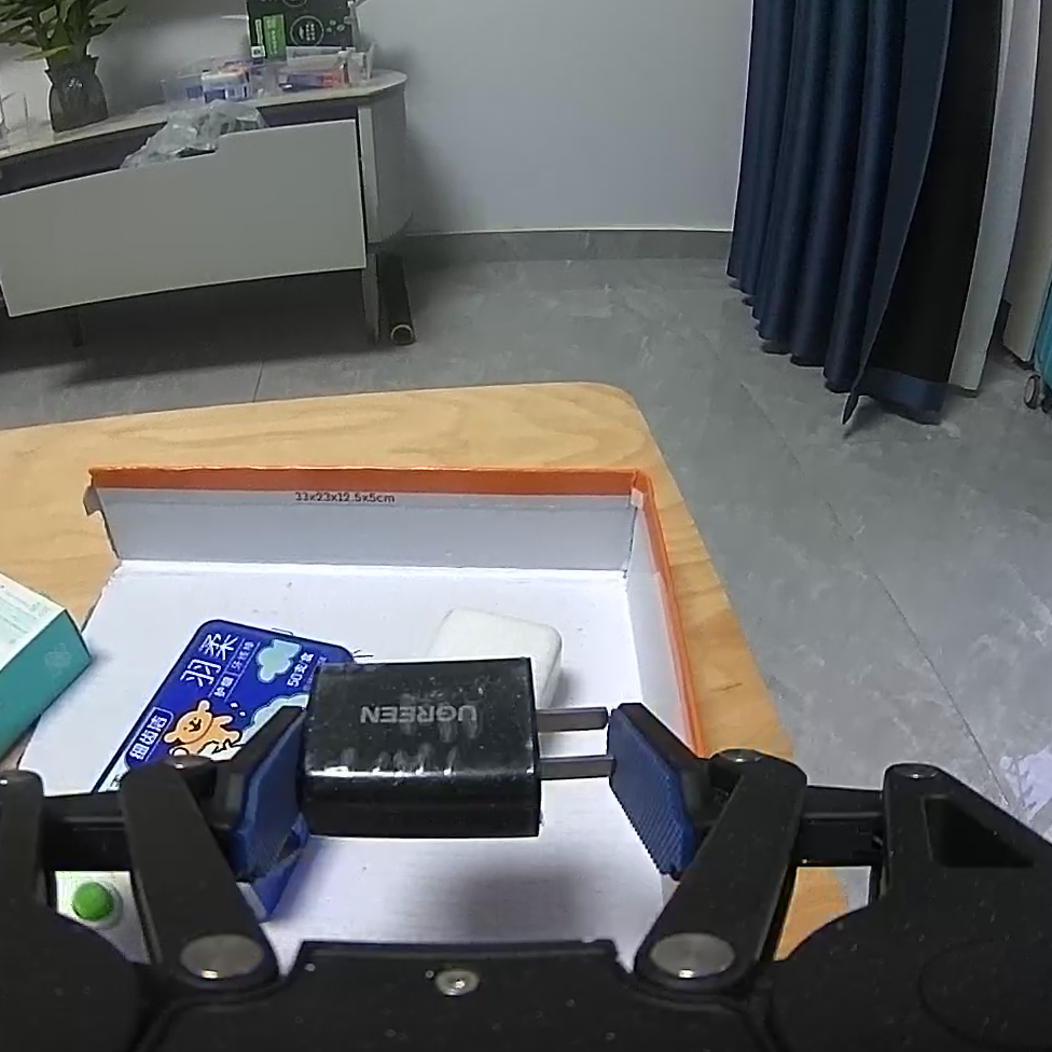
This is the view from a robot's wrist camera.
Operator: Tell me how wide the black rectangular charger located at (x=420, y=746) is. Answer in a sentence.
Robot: The black rectangular charger located at (x=420, y=746) has a width of 4 cm.
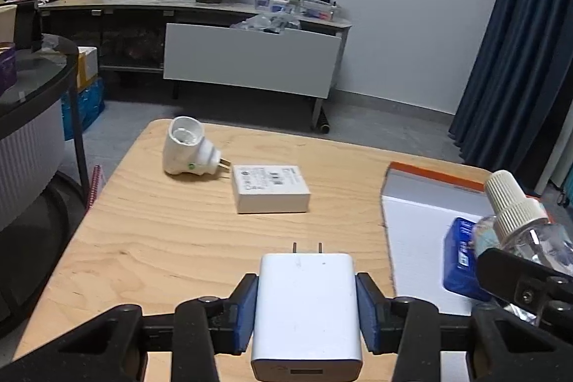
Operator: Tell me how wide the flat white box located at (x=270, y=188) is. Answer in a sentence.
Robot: The flat white box located at (x=270, y=188) has a width of 8 cm.
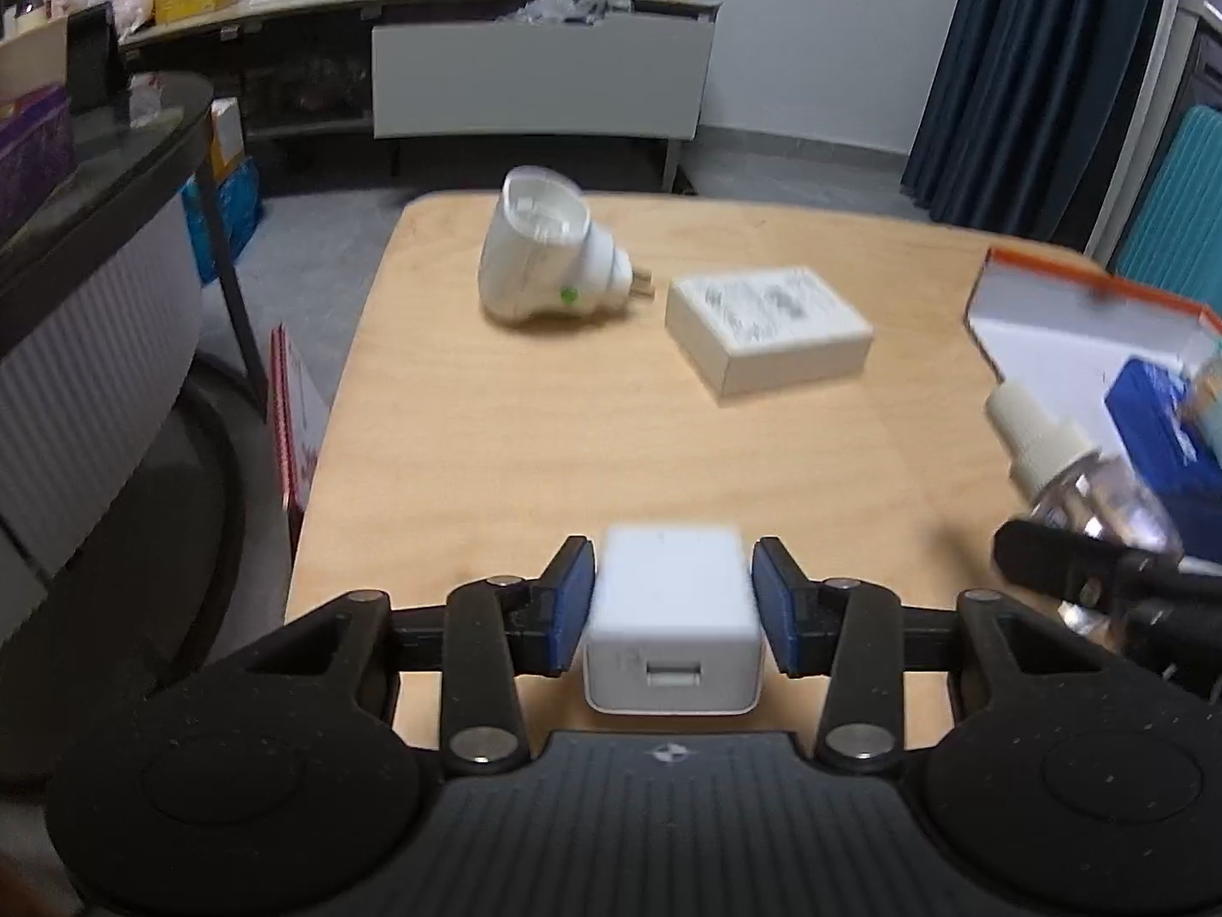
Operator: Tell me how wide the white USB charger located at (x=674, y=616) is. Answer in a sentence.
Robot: The white USB charger located at (x=674, y=616) has a width of 3 cm.
